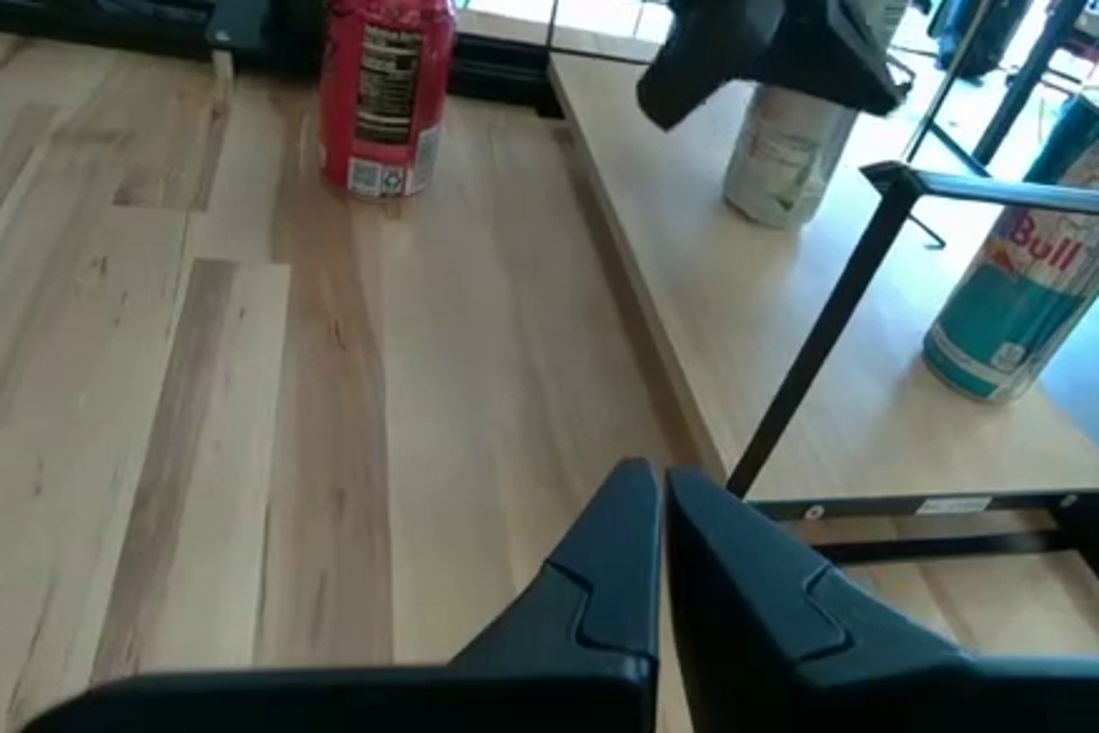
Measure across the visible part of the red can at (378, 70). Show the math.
True size ≈ 6.3 cm
Edge pixels: (321, 66), (448, 77)
Size in pixels = √((448 − 321)² + (77 − 66)²) = 127 px
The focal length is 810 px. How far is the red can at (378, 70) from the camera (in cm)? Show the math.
Distance = focal length × true size / size in pixels = 810 × 6.3 / 127 = 40.2 cm
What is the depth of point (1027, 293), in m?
0.344
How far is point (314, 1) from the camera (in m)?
0.532
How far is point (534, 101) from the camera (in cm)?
60.8
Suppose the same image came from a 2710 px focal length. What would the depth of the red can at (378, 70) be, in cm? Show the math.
Distance = focal length × true size / size in pixels = 2710 × 6.3 / 127 = 134.4 cm
